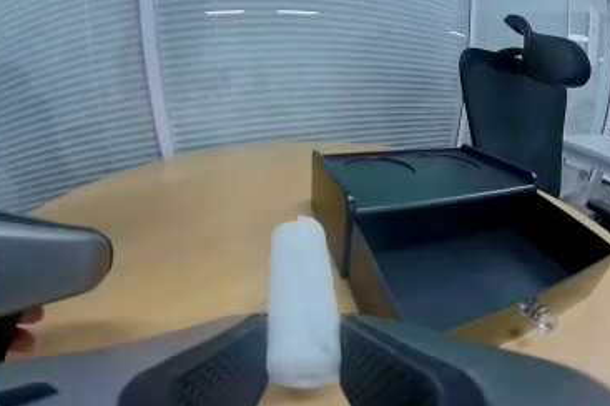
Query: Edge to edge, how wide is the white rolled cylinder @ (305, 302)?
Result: 1.3 inches.
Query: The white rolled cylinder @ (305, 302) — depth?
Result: 4.4 inches.
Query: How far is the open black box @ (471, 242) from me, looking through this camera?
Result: 9.4 inches.
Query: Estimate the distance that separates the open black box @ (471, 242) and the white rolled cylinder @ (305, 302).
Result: 8.7 inches.
